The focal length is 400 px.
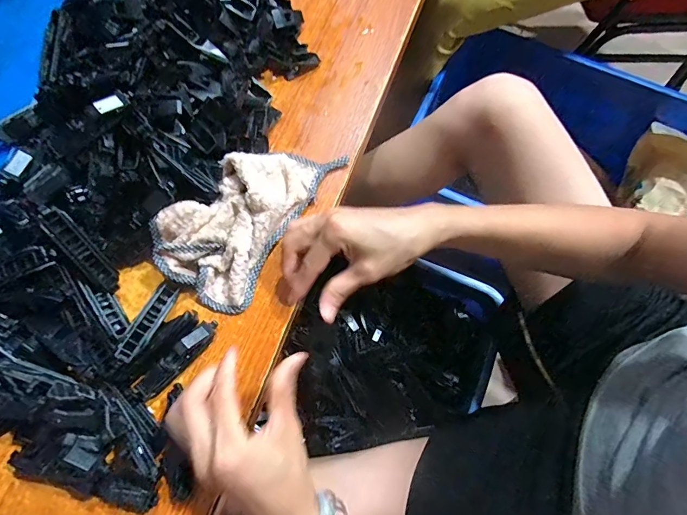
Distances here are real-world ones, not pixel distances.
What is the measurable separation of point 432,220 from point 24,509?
0.384m

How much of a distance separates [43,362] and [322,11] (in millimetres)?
447

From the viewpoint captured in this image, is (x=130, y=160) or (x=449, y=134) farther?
(x=449, y=134)

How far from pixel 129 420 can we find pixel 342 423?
37.8 centimetres

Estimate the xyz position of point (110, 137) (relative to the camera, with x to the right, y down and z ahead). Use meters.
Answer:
(-0.202, -0.104, 0.343)

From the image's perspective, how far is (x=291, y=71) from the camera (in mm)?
428

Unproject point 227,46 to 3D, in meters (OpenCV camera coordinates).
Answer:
(-0.120, -0.218, 0.409)

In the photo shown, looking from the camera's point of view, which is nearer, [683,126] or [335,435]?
[335,435]

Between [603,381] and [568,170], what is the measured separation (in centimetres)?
22.1

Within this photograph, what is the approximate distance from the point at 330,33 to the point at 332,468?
0.501 meters

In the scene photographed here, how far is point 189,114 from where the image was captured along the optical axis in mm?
369

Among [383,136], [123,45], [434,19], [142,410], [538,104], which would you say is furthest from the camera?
[383,136]

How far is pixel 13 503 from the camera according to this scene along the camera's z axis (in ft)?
1.001

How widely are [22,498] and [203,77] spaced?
395 mm

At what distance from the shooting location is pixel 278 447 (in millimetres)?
264

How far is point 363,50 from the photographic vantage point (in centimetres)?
44.1

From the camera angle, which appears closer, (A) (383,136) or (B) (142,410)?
(B) (142,410)

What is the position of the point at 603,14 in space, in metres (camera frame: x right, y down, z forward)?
(0.542, -0.508, 0.825)

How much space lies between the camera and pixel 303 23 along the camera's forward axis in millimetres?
445

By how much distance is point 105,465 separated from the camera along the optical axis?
0.971 feet

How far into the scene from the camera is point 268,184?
366mm

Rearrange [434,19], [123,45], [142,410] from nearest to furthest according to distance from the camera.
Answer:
[142,410] → [123,45] → [434,19]

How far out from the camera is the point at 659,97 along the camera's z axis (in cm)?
82.6
